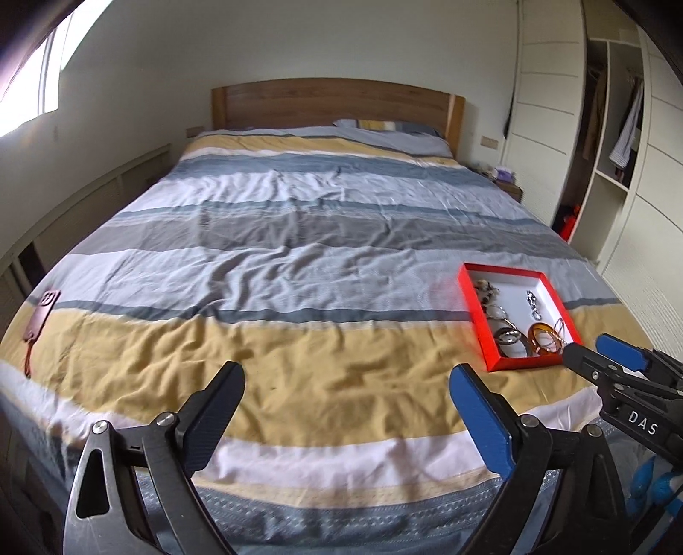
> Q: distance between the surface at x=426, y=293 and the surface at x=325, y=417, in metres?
0.269 metres
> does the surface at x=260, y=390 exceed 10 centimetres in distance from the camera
Yes
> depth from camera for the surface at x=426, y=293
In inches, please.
16.9 inches
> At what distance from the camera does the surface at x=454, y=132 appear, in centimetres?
160.6 centimetres
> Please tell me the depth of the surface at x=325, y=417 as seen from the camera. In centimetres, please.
25.2 centimetres
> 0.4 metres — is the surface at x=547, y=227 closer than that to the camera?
No
